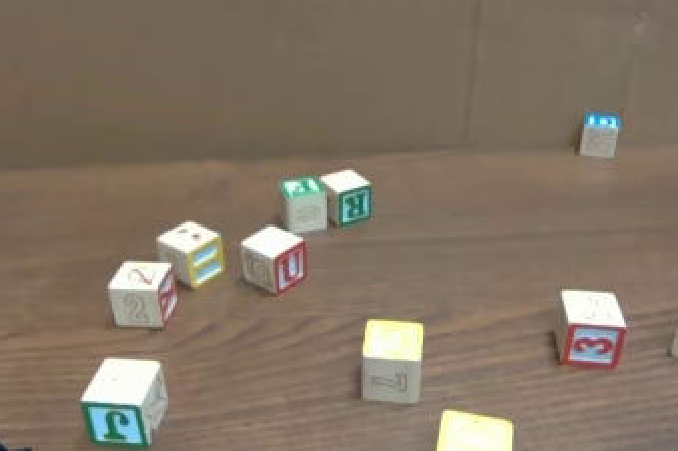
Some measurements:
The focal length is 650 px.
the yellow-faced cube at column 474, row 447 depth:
27.3 centimetres
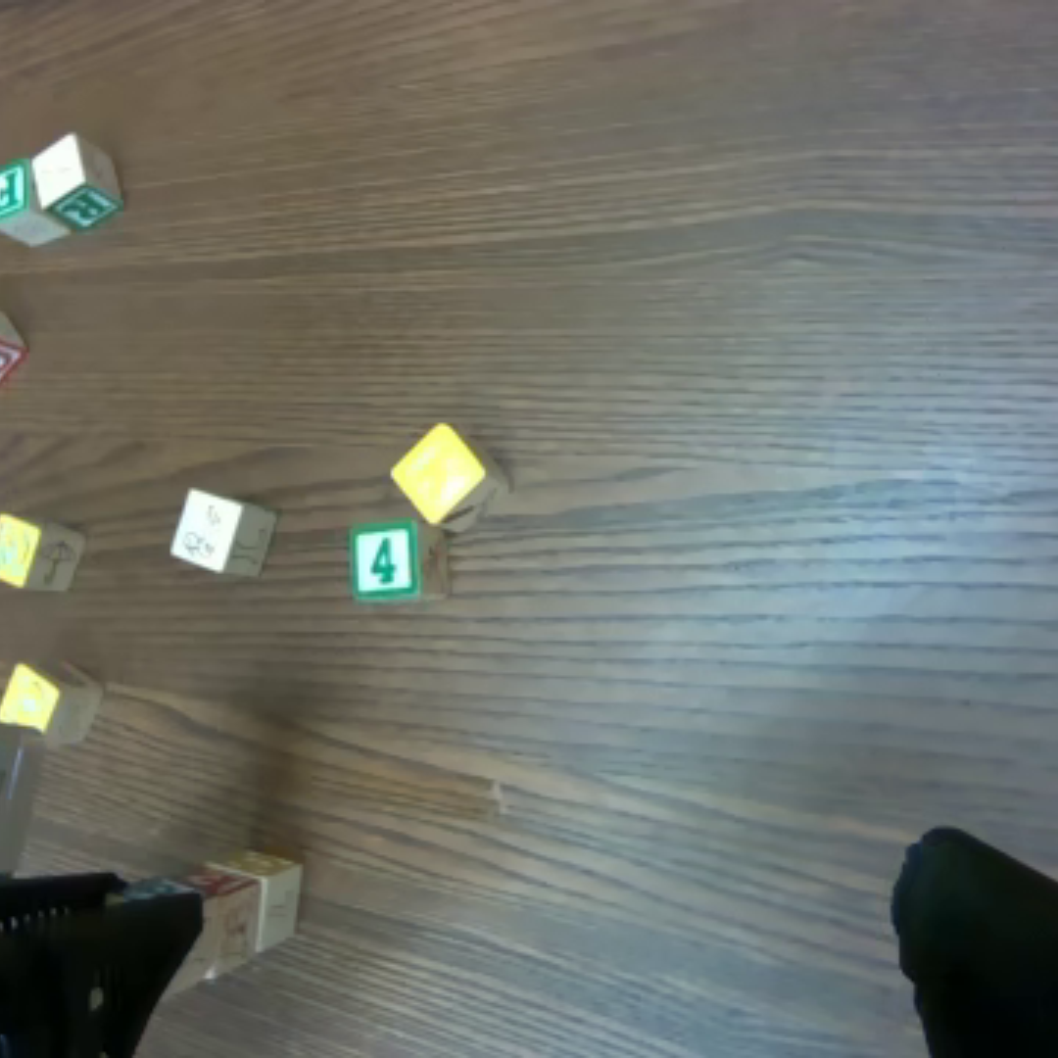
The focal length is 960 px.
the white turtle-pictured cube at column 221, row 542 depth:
41.0 centimetres
